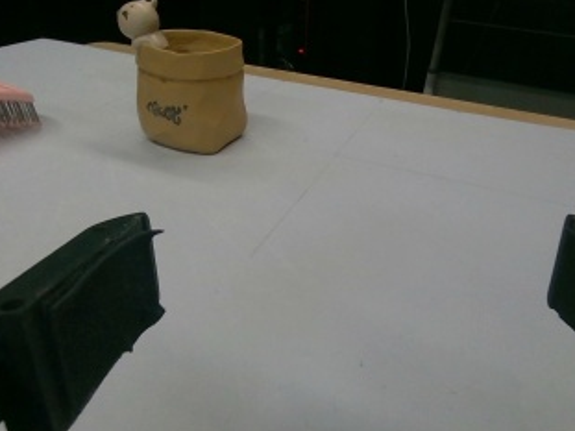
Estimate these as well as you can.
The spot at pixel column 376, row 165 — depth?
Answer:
I'd estimate 306 mm.
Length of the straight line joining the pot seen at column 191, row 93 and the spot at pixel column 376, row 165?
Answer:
It comes to 145 mm.
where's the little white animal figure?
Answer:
it's on the rim of the tan pot.
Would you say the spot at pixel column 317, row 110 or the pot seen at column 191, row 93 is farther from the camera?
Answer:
The spot at pixel column 317, row 110 is farther.
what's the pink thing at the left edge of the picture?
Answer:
a pink brush with dark bristles
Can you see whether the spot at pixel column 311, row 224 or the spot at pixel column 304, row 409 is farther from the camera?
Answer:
That's the spot at pixel column 311, row 224.
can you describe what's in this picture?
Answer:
a white table with a tan pot that has a small white animal figure on its rim, part of a pink brush at the left, and dark gripper fingers on either side.
